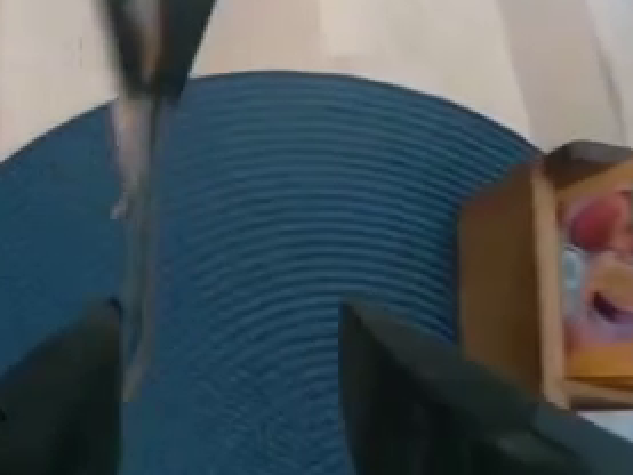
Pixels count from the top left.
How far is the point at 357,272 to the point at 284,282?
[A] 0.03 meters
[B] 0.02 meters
A
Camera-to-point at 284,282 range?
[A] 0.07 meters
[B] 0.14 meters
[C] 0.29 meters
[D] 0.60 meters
C
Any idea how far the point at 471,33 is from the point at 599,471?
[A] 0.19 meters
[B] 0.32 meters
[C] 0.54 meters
B
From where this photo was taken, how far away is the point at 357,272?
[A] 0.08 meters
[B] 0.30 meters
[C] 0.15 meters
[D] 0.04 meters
B
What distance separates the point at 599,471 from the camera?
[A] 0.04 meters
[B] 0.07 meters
B
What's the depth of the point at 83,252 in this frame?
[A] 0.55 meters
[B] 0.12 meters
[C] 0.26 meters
C
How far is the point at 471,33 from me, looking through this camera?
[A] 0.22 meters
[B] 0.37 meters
B
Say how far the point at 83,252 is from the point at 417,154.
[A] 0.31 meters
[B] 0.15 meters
B
